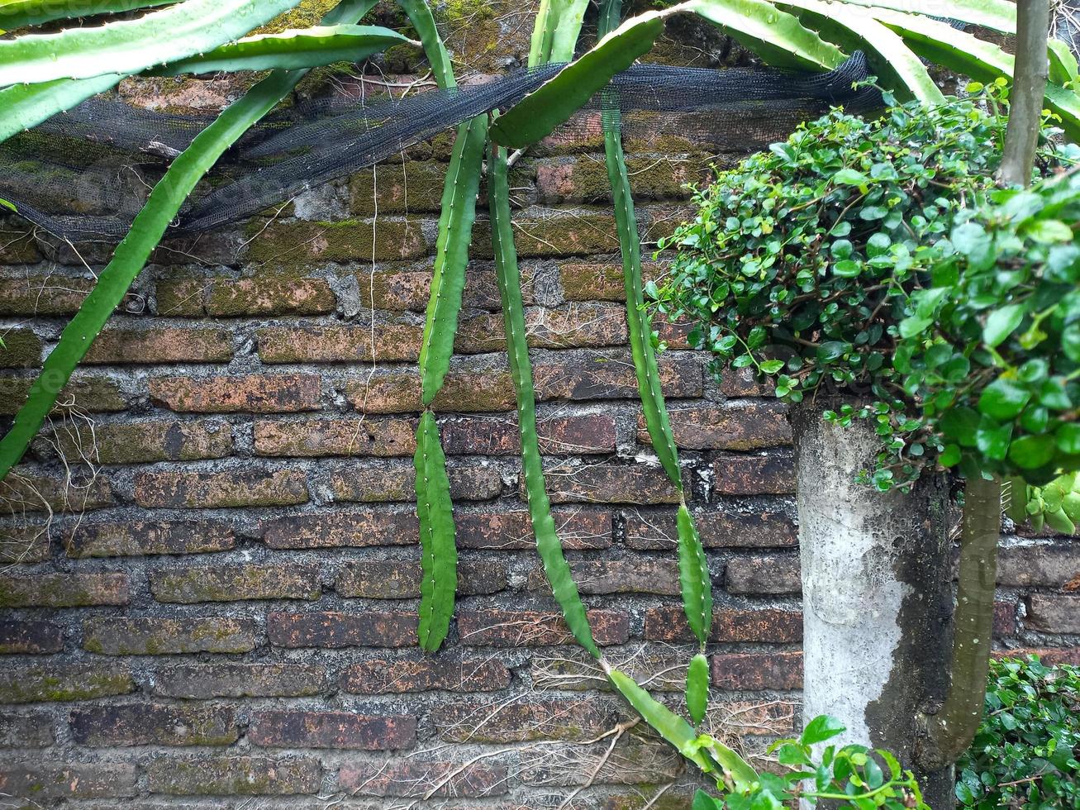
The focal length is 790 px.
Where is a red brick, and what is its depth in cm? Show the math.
Location: (521, 721)
Edges: (431, 721), (616, 718)
Size in the image = √((616 − 431)² + (721 − 718)²) = 185 px
Actual size ≈ 21.0 cm
Depth = focal length × actual size ÷ size in the image = 790 × 21.0 ÷ 185 = 89.7 cm
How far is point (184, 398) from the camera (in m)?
0.904
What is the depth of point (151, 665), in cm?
90.7
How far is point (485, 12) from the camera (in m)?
0.907
